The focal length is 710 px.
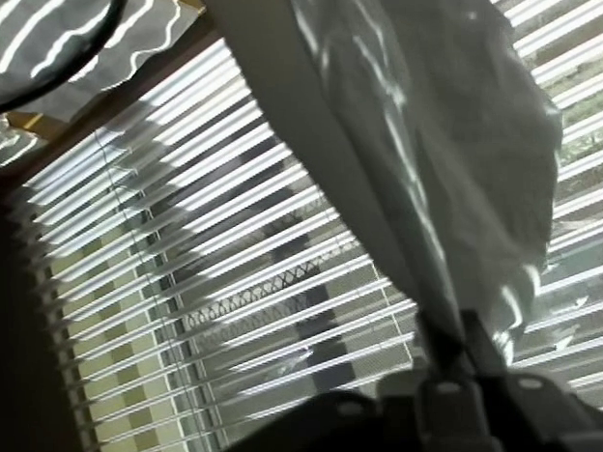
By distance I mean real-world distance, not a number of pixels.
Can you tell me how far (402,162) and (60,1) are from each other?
1.320 feet

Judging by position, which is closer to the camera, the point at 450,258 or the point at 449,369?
the point at 449,369

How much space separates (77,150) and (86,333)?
0.599 feet

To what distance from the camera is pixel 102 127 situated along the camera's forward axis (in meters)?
0.68

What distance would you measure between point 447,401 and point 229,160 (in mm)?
508

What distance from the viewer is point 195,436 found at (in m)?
0.65

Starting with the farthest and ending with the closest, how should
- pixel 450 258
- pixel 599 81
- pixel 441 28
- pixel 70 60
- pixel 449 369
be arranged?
1. pixel 70 60
2. pixel 599 81
3. pixel 441 28
4. pixel 450 258
5. pixel 449 369

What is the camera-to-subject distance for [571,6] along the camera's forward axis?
0.45m

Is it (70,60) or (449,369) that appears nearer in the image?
(449,369)

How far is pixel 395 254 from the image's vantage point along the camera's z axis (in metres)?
0.14

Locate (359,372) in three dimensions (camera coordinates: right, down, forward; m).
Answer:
(0.047, 0.117, 0.561)

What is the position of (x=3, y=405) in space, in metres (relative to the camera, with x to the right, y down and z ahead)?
(-0.331, 0.200, 0.792)

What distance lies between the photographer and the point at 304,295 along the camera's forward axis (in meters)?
0.58

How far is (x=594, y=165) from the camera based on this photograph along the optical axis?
1.467ft

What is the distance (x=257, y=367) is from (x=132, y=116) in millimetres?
255

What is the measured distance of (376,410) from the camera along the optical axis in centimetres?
11.7

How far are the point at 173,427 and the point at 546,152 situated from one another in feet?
1.88

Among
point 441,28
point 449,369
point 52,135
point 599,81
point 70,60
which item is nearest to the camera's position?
point 449,369

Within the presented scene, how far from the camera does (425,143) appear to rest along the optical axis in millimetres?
159

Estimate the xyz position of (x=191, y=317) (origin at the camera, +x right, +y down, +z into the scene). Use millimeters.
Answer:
(-100, 84, 647)

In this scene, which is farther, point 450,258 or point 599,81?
point 599,81

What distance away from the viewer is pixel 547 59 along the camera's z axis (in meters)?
0.46

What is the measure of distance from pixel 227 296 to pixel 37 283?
0.809ft
